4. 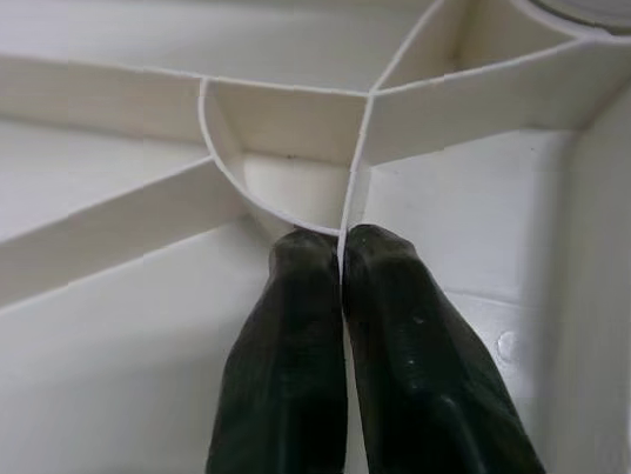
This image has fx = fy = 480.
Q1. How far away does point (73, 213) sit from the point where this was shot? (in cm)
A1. 12.8 cm

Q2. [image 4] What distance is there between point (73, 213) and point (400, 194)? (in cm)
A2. 8.8 cm

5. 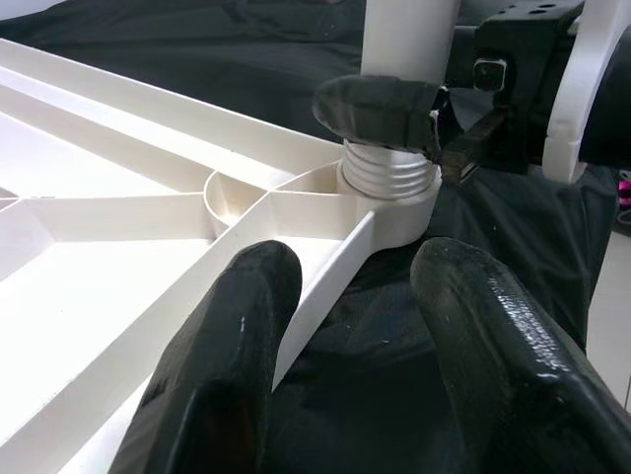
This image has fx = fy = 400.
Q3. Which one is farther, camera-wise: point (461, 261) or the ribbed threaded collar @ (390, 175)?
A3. The ribbed threaded collar @ (390, 175)

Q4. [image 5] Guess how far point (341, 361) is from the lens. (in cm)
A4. 18.0 cm

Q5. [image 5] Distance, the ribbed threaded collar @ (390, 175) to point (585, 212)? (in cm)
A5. 15.2 cm

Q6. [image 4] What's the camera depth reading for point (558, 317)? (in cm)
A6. 10.2 cm

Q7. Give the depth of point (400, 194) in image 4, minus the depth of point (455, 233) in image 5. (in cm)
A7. -11.6 cm

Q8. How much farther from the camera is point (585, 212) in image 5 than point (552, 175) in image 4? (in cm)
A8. 13.5 cm

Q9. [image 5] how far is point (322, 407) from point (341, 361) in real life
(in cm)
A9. 2.2 cm

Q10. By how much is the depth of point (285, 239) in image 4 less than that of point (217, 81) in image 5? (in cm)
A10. 27.2 cm

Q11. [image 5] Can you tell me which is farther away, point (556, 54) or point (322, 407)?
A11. Point (322, 407)

